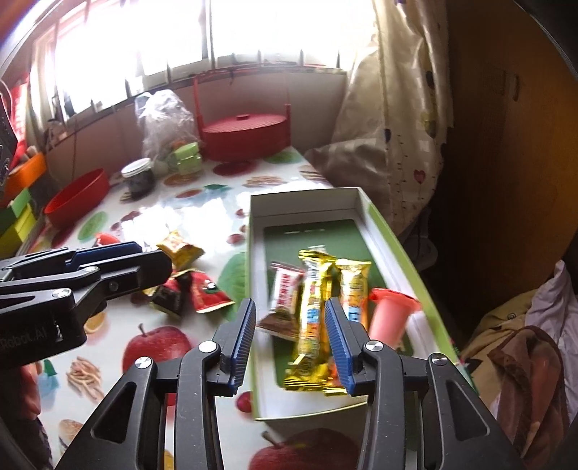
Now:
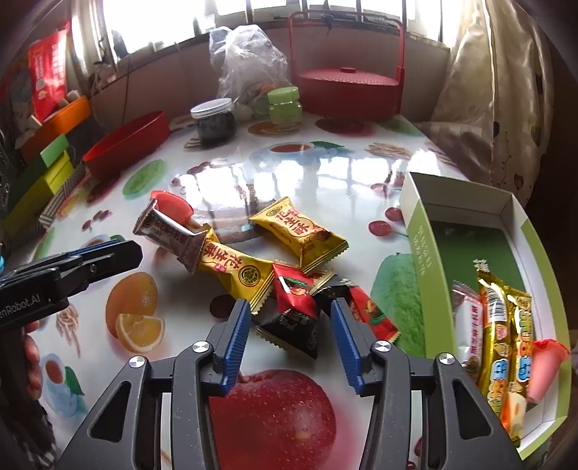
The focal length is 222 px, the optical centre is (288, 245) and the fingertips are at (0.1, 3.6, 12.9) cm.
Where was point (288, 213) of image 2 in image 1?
[172, 238]
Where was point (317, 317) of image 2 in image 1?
[179, 291]
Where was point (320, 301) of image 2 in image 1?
[180, 282]
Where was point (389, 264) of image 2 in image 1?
[234, 259]
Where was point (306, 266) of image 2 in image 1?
[178, 267]
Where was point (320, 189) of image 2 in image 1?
[200, 220]
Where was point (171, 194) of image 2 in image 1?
[110, 236]
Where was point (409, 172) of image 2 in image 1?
[250, 196]
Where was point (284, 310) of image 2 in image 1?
[160, 288]
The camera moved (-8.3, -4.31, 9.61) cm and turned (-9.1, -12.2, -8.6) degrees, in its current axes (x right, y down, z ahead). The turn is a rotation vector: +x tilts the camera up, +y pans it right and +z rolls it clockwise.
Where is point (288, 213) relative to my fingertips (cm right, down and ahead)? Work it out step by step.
Same point in image 1: (172, 238)
Lens distortion: too large to triangulate
Depth ≈ 17.0 cm
Right of the camera = (x - centre x) · depth / focal length = (288 - 288) · 17.0 / 222 = 0.0 cm
Down from the camera = (y - centre y) · depth / focal length = (213 - 245) · 17.0 / 222 = -2.5 cm
Offset = (right, down, depth) - fingertips = (0.0, -2.5, 17.0) - (0.1, 3.6, 12.9) = (-0.1, -6.1, 4.1) cm
Would closing now pinch that exact spot? no
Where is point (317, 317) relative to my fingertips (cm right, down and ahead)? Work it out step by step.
Same point in image 1: (179, 291)
Lens distortion: too large to triangulate
Depth ≈ 12.5 cm
Right of the camera ≈ 1.7 cm
Down from the camera ≈ 4.2 cm
Offset = (right, down, depth) - fingertips = (1.7, 4.2, 12.5) - (0.1, 3.6, 12.9) = (1.6, 0.6, -0.4) cm
Would closing now pinch that exact spot? yes
